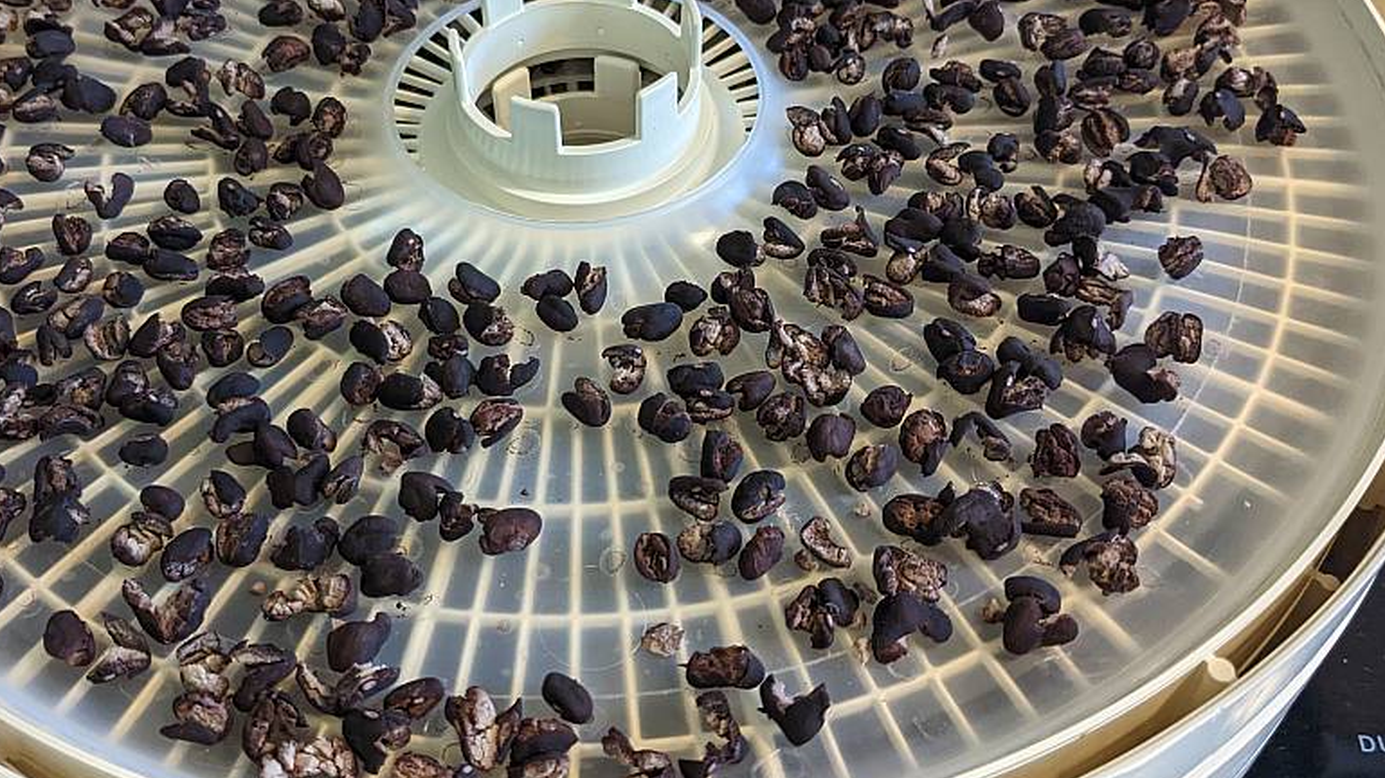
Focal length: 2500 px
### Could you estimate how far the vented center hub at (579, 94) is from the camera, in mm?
Around 609 mm.

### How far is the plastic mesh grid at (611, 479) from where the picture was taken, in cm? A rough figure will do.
Roughly 51 cm from the viewpoint.

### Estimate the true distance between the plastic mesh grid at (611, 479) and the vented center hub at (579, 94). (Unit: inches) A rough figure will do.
They're about 5 in apart.

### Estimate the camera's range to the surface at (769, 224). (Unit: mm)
Roughly 545 mm from the viewpoint.

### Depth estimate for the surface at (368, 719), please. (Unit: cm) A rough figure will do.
About 46 cm.

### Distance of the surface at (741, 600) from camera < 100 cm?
Yes.

